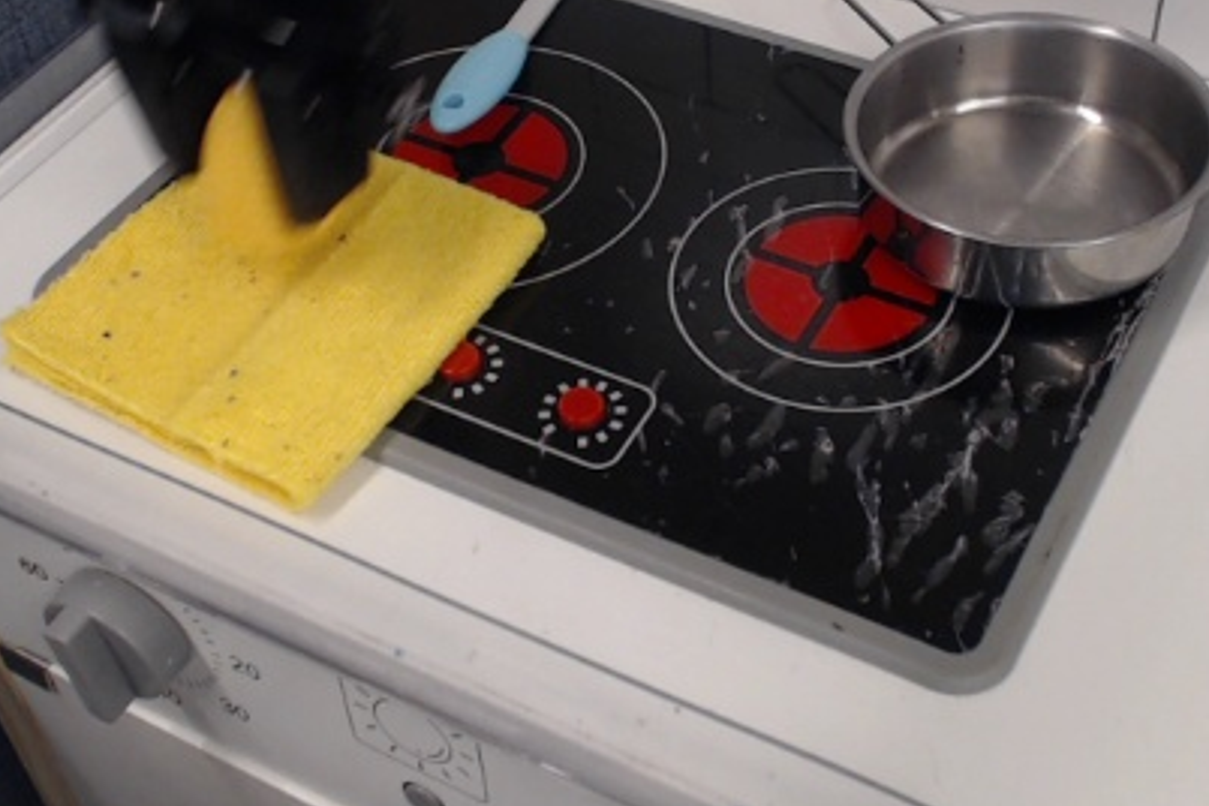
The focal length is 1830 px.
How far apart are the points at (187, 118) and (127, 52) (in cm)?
2.7
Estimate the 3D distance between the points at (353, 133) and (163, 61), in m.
0.05
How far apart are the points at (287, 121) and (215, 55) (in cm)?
3.2
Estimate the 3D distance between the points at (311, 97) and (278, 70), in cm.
1.0
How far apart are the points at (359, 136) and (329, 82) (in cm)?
3.3
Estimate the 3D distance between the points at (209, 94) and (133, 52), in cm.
3.0
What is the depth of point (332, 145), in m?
0.46
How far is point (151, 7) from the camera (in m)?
0.45
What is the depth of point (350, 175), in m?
0.47
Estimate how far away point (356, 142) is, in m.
0.46
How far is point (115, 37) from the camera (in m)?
0.45
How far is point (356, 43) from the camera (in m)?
0.41
